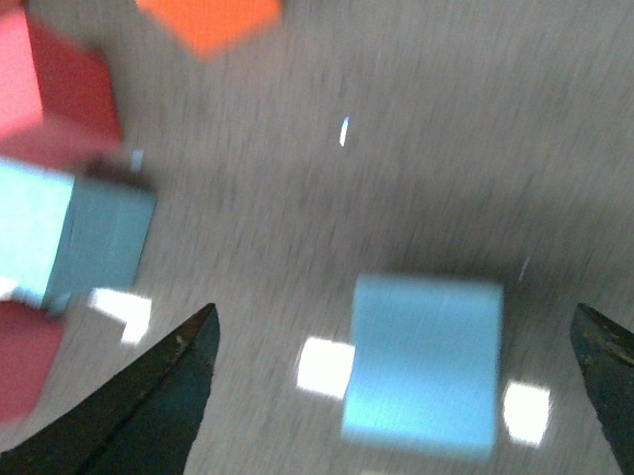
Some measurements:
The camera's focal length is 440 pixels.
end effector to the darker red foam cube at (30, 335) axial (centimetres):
10
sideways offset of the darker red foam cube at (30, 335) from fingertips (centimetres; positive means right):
-19
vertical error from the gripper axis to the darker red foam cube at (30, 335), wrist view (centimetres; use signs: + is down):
11
